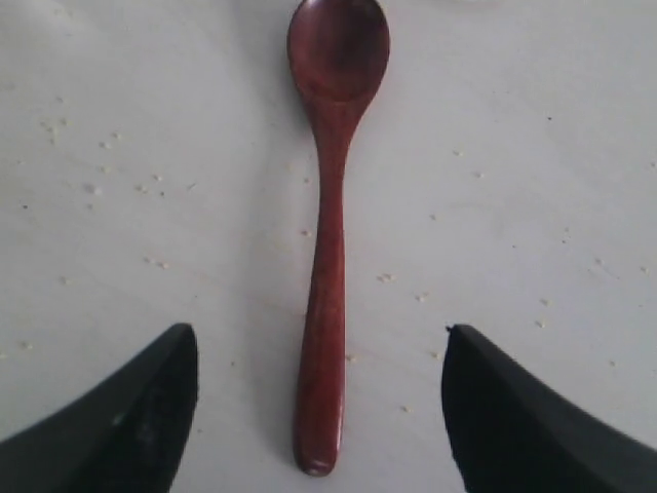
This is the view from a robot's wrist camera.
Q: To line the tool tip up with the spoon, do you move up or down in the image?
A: up
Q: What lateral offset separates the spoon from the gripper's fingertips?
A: 7 millimeters right
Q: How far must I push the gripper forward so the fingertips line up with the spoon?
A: 119 millimeters
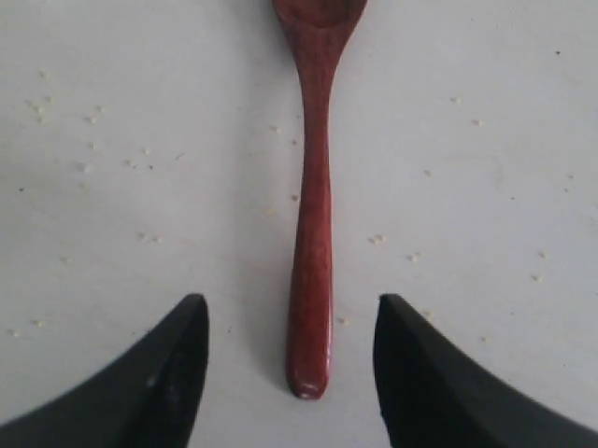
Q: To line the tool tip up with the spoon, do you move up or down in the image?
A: up
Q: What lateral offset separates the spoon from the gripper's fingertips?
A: 10 millimeters right
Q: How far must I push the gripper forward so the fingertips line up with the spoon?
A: 86 millimeters
